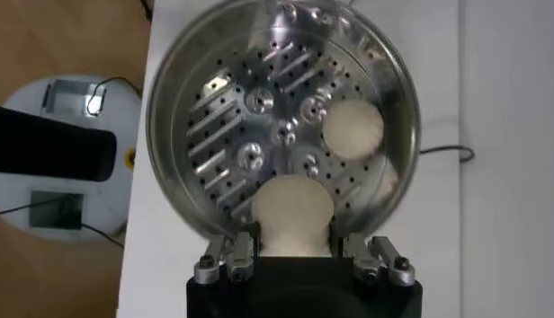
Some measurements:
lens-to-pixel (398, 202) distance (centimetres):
30.4
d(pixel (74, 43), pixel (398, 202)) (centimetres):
148.5
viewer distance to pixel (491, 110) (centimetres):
49.5
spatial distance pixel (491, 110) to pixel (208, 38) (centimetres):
47.5
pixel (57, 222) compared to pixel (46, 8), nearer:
pixel (57, 222)
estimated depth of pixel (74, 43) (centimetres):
126.3
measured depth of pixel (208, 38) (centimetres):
35.1
